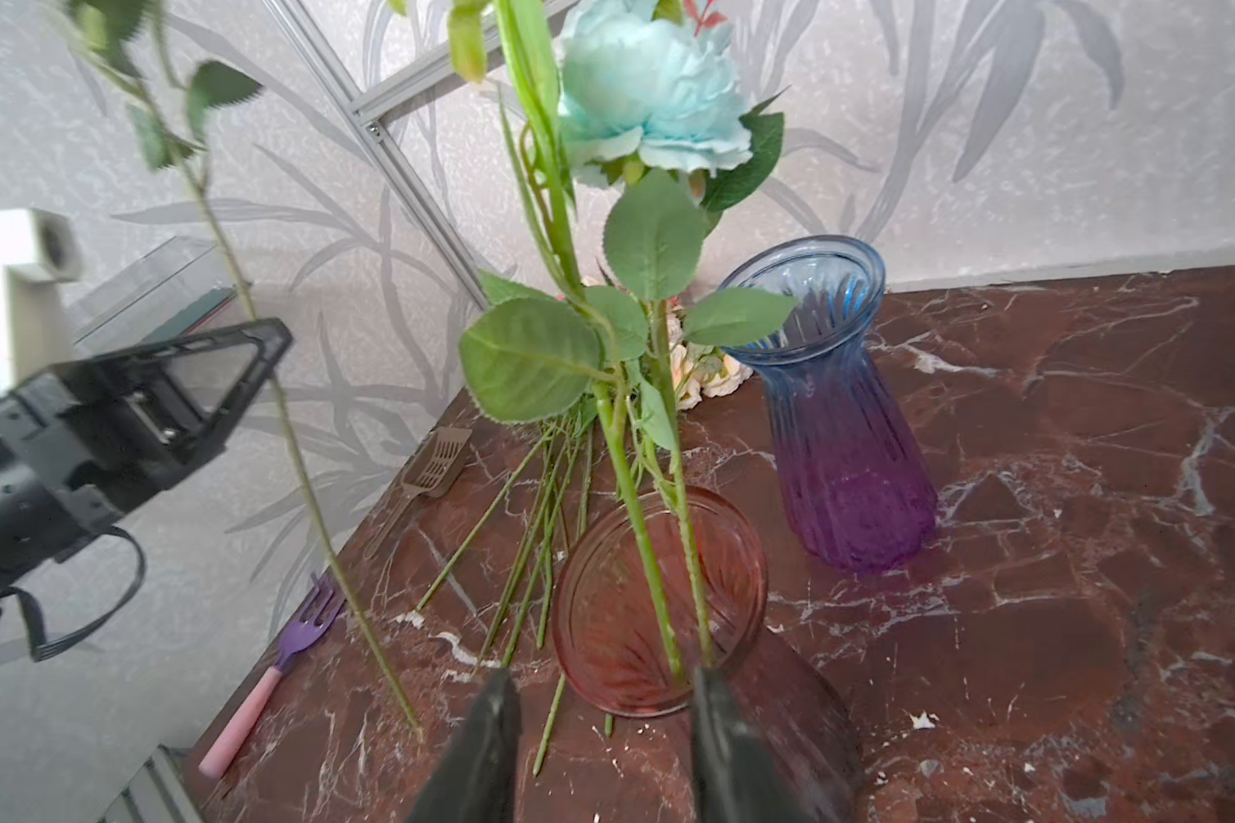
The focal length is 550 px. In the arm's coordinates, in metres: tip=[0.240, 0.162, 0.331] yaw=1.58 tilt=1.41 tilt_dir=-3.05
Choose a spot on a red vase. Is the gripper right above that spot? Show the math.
Red vase: pixel (602, 623)
Where the gripper would land: below the picture
Offset right in the picture ≈ -0.063 m
Offset up in the picture ≈ 0.097 m
Picture right, in the arm's axes = (cos(yaw), sin(yaw)) = (cos(1.58), sin(1.58)) = (-0.009, 1.000)
Picture up, in the arm's axes = (-sin(yaw), cos(yaw)) = (-1.000, -0.009)
Move = offset right × picture right + offset up × picture up = -0.063 × (-0.009, 1.000) + 0.097 × (-1.000, -0.009) = (-0.096, -0.064) m
New position = tip + move = (0.240, 0.162) + (-0.096, -0.064) = (0.144, 0.098) m
Distance to move = √((-0.096)² + (-0.064)²) = 0.115 m
Lined up (within 0.02 m)? 0.115 ≥ 0.02, so no
